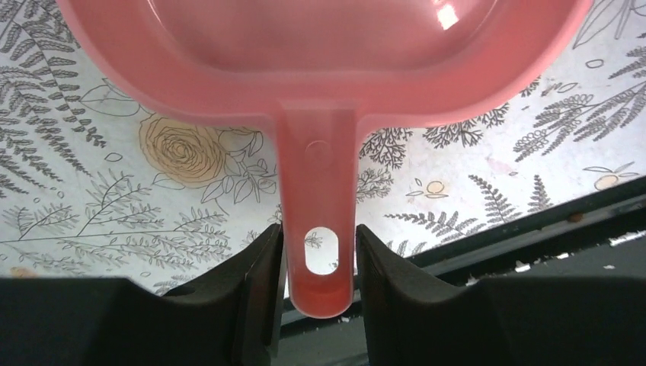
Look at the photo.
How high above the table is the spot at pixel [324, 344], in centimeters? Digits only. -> 0.0
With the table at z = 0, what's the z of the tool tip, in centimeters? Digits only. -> 1.6
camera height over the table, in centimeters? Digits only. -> 12.3
